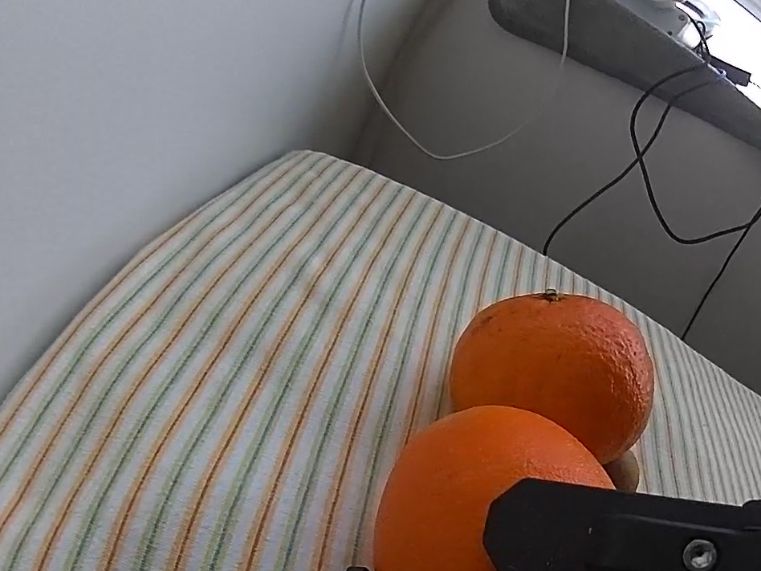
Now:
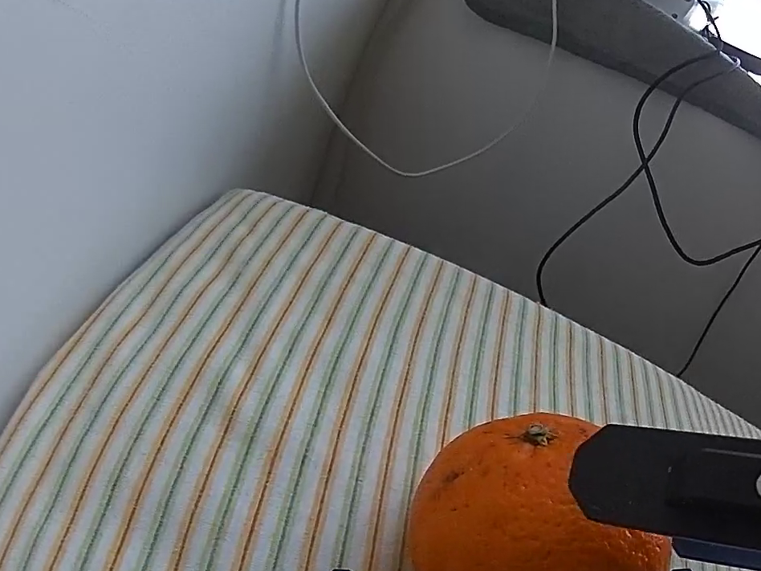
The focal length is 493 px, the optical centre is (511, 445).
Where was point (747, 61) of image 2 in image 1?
[734, 74]
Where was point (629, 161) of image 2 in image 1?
[626, 154]
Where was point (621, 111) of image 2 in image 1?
[620, 112]
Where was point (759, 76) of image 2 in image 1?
[744, 87]
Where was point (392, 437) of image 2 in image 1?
[434, 319]
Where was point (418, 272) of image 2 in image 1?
[451, 220]
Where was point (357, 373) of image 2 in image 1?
[407, 276]
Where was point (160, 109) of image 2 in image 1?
[264, 67]
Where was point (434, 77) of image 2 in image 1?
[461, 76]
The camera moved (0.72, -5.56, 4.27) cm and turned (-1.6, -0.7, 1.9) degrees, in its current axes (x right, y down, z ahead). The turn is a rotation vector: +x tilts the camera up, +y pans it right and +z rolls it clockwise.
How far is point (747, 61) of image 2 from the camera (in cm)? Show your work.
In image 1: (734, 74)
Lens distortion: too large to triangulate
Depth by eye ~ 31.6 cm
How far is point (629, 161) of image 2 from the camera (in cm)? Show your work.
In image 1: (626, 154)
Lens distortion: too large to triangulate
Depth by eye ~ 34.8 cm
